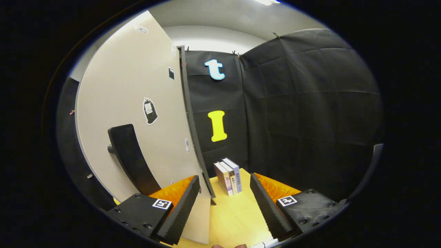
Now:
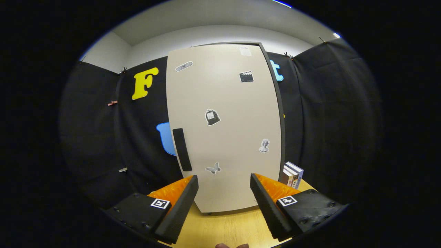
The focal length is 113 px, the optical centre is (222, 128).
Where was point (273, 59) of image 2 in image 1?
[217, 58]
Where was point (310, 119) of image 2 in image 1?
[253, 115]
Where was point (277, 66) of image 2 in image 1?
[220, 65]
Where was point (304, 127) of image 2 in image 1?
[247, 123]
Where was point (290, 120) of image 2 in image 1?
[230, 117]
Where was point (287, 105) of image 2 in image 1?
[227, 103]
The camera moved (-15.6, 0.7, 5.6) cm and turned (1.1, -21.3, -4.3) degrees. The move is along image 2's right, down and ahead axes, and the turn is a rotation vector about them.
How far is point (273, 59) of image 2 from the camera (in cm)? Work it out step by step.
Same point in image 1: (217, 58)
Lens distortion: too large to triangulate
Estimated depth ≈ 84.8 cm
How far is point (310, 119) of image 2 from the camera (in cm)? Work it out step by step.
Same point in image 1: (253, 115)
Lens distortion: too large to triangulate
Estimated depth ≈ 83.5 cm
